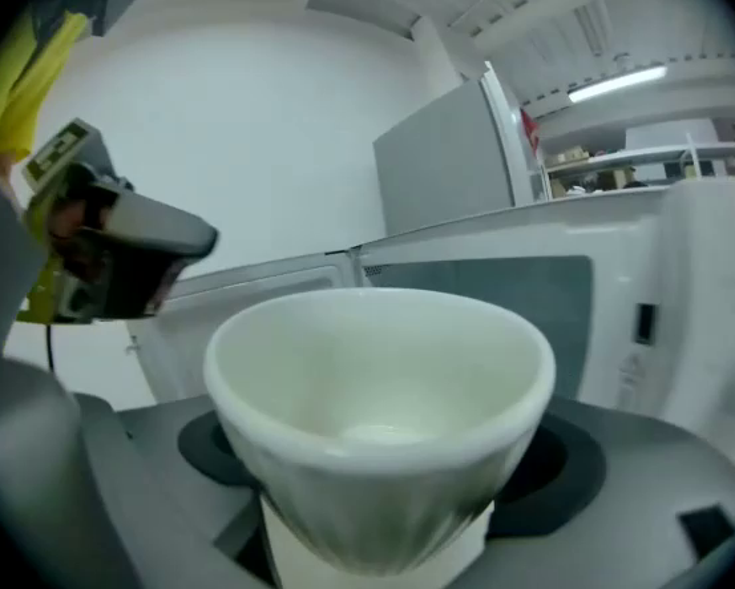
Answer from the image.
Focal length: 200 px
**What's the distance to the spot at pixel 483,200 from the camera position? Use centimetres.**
That's 47.3 cm.

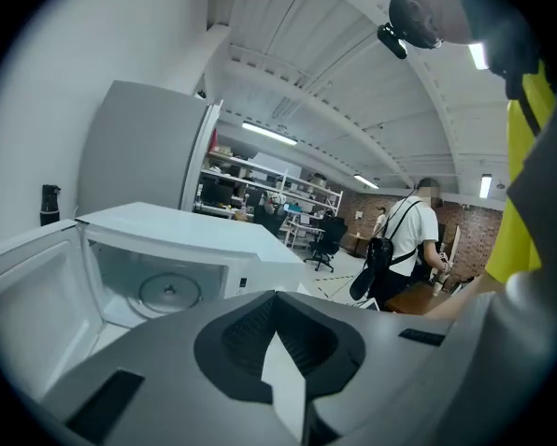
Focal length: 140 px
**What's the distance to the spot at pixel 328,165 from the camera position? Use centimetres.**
That's 404.9 cm.

